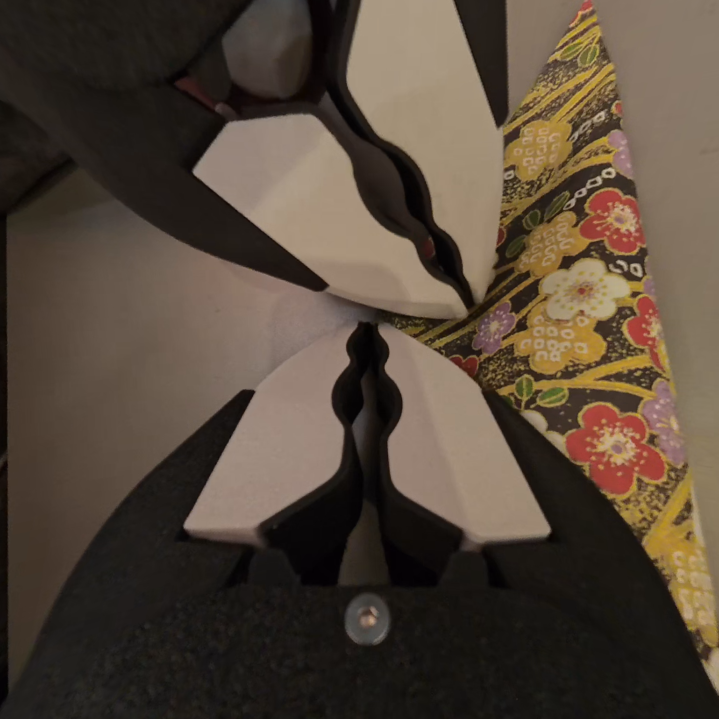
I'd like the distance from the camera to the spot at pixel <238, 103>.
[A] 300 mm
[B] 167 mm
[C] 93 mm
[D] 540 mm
C
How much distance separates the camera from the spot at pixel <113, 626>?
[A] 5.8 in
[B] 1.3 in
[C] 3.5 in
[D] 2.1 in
D
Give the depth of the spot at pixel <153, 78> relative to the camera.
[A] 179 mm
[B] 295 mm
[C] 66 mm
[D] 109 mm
C
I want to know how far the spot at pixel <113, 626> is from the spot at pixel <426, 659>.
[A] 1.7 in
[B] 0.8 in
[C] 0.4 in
A
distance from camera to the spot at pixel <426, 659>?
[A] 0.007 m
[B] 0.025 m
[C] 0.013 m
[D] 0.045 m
D
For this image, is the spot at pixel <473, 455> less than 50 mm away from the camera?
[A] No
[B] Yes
A
